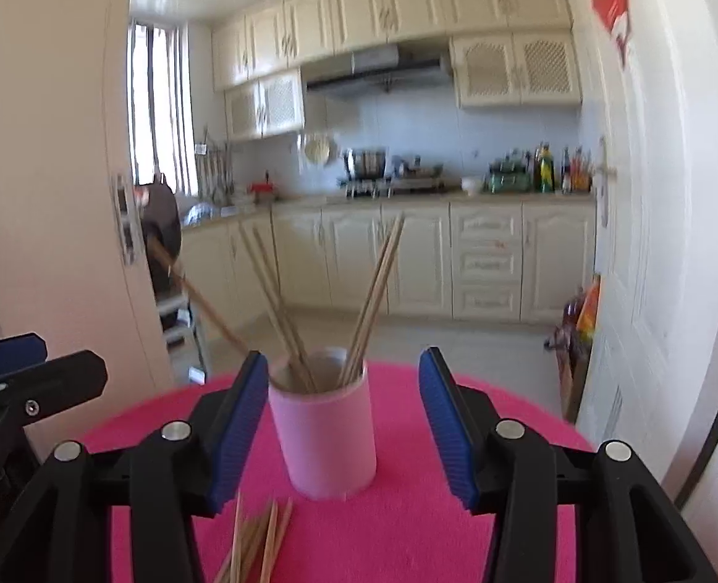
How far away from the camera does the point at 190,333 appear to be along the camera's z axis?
1045 mm

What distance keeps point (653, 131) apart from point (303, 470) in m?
0.658

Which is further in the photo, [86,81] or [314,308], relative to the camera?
[314,308]

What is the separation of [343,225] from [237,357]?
3.252 feet

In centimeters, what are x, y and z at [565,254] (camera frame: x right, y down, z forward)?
(106.7, -17.4, 175.7)

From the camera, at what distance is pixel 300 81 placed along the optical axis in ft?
7.545

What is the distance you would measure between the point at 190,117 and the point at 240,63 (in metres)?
0.550

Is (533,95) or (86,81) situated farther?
(533,95)

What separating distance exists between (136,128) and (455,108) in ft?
7.002

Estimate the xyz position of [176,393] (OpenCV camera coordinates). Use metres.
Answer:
(-0.236, 0.137, 0.446)

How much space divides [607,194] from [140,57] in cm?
282.7

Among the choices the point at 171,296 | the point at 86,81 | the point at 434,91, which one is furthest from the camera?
the point at 434,91

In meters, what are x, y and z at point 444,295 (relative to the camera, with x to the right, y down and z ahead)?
(0.487, 0.026, 2.142)

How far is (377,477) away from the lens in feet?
0.989

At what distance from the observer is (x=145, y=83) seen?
2068mm

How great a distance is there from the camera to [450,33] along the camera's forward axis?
1.746 metres

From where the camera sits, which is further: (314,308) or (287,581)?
(314,308)

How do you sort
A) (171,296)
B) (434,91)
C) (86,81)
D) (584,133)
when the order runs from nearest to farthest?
(86,81), (171,296), (584,133), (434,91)

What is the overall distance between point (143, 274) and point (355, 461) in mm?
446

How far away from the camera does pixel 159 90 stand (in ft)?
7.233

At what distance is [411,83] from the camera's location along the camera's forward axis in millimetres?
2118

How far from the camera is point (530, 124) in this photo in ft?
6.499

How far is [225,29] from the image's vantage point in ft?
7.488
